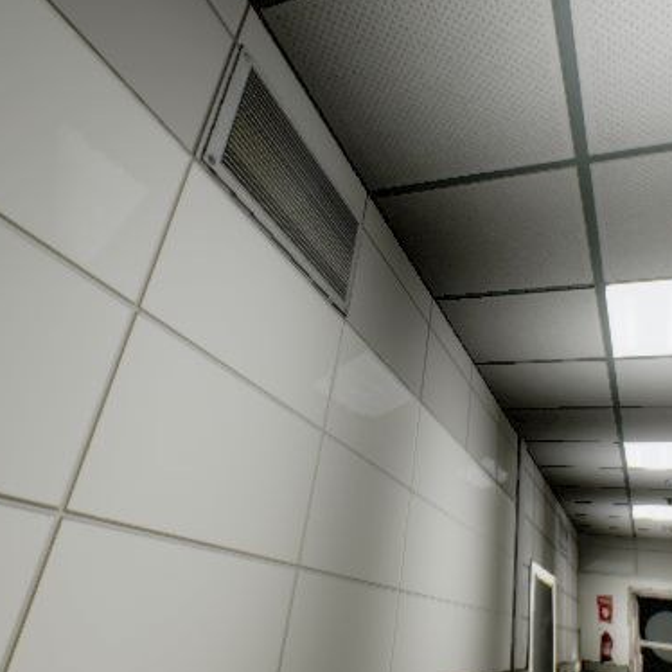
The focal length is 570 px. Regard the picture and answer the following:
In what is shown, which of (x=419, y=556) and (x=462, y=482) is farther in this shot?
(x=462, y=482)

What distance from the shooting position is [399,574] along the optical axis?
2.88m

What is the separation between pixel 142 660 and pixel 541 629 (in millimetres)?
6168

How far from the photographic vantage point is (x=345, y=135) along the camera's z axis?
2.46 metres

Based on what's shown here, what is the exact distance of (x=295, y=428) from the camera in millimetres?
2121

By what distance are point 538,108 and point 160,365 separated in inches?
64.8

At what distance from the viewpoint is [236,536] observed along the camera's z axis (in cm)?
180

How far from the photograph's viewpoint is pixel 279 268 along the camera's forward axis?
2.09 metres

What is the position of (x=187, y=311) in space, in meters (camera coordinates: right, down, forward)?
(-0.40, -0.07, 1.68)

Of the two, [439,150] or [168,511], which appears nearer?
[168,511]

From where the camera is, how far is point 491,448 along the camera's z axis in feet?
15.5

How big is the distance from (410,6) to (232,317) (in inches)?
46.2

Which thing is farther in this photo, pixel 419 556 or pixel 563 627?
pixel 563 627

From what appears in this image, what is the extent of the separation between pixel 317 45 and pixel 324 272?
2.70ft

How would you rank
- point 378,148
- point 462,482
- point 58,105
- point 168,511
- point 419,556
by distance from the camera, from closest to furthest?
point 58,105 < point 168,511 < point 378,148 < point 419,556 < point 462,482

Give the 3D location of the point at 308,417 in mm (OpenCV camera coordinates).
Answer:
(-91, 308, 2200)

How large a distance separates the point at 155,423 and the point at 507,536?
4.39 meters

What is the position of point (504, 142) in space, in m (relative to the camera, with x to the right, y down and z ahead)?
(0.70, -0.80, 2.31)

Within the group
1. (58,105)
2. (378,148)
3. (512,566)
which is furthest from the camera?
(512,566)

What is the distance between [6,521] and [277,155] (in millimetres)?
1395

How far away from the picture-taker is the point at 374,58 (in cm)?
209

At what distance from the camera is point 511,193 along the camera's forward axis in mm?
2564

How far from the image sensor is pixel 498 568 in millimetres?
4723
